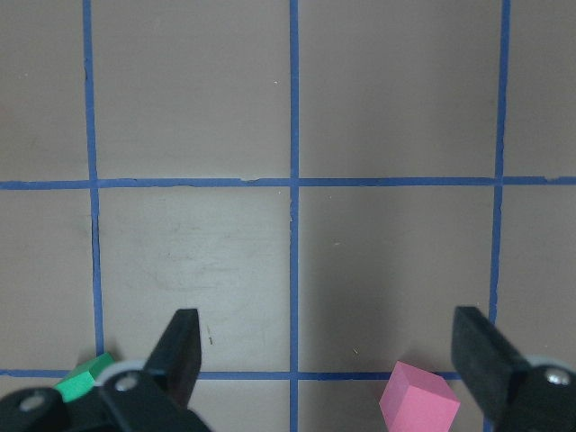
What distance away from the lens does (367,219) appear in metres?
0.491

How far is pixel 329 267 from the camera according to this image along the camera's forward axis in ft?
1.630

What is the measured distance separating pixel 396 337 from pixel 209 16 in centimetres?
43.1

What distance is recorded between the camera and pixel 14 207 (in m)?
0.496

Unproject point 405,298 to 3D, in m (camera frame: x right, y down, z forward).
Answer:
(0.130, 0.099, 0.499)

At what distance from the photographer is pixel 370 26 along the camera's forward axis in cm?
47.3

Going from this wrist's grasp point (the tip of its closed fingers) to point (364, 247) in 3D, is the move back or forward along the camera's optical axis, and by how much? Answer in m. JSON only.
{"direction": "forward", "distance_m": 0.335}

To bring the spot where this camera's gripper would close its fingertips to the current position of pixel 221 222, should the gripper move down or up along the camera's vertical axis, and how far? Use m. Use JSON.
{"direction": "up", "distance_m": 0.029}

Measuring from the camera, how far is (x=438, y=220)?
0.490 meters

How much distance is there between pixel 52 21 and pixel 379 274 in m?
0.475

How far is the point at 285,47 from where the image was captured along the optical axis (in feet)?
1.561

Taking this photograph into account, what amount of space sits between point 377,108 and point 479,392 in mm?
400

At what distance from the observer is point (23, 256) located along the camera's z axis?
19.72 inches

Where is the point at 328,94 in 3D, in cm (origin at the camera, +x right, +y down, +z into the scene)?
(3.7, -13.7, 48.0)

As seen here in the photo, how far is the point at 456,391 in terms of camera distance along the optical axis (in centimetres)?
50.8

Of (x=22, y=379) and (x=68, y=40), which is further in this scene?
(x=22, y=379)

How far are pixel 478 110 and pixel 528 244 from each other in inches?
6.59

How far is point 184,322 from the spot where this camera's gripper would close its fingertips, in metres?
0.054

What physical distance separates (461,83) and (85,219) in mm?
463

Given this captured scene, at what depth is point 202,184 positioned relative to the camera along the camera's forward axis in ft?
1.610

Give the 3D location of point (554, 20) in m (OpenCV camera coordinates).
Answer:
(0.292, -0.218, 0.470)

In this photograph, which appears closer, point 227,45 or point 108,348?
point 227,45

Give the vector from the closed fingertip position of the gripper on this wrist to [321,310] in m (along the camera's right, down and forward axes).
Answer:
(0.020, 0.075, 0.342)

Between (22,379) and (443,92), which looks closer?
(443,92)

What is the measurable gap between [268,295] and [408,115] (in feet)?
0.868
